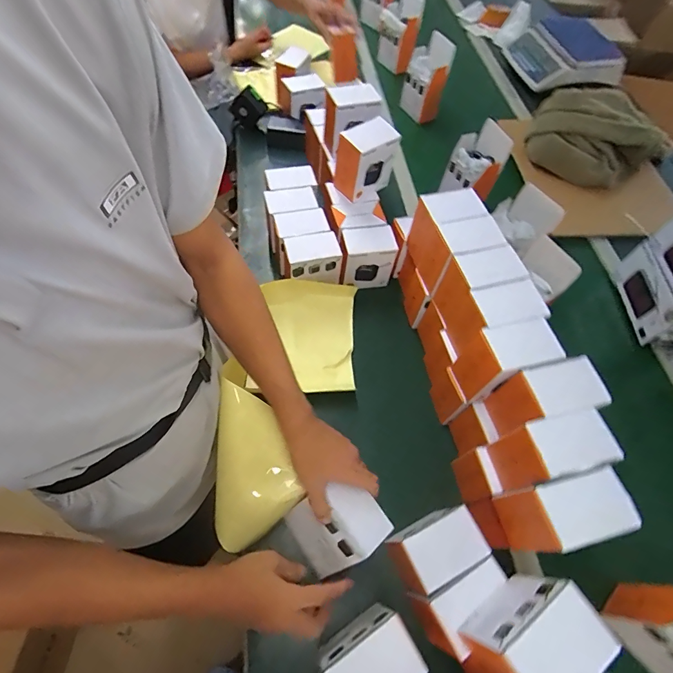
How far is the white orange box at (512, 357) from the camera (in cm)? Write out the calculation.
Opposite edges: (454, 376), (552, 330)
True size: about 15.4 cm
Size in the image = sqrt((552 - 454)^2 + (376 - 330)^2) = 108 px
Focal length: about 380 px
Depth = focal length * true size / size in the image = 380 * 15.4 / 108 = 54.2 cm
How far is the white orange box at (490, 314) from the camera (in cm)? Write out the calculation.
Opposite edges: (446, 329), (540, 293)
True size: about 15.2 cm
Size in the image = sqrt((540 - 446)^2 + (329 - 293)^2) = 101 px
Depth = focal length * true size / size in the image = 380 * 15.2 / 101 = 57.2 cm
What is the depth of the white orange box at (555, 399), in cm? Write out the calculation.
Opposite edges: (488, 411), (601, 379)
True size: about 15.9 cm
Size in the image = sqrt((601 - 488)^2 + (411 - 379)^2) = 117 px
Depth = focal length * true size / size in the image = 380 * 15.9 / 117 = 51.6 cm
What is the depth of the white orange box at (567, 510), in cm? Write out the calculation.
Opposite edges: (505, 533), (630, 496)
True size: about 15.2 cm
Size in the image = sqrt((630 - 505)^2 + (533 - 496)^2) = 130 px
Depth = focal length * true size / size in the image = 380 * 15.2 / 130 = 44.4 cm
